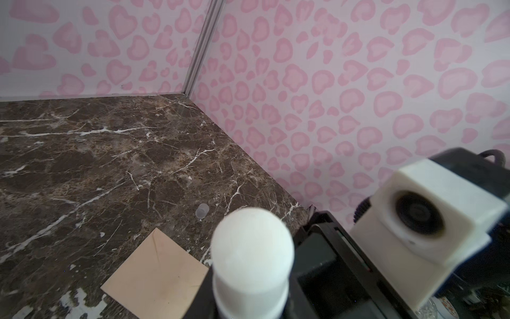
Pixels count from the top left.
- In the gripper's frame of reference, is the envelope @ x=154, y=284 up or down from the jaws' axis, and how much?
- down by 0.220 meters
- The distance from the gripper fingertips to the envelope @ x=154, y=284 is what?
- 0.294 meters
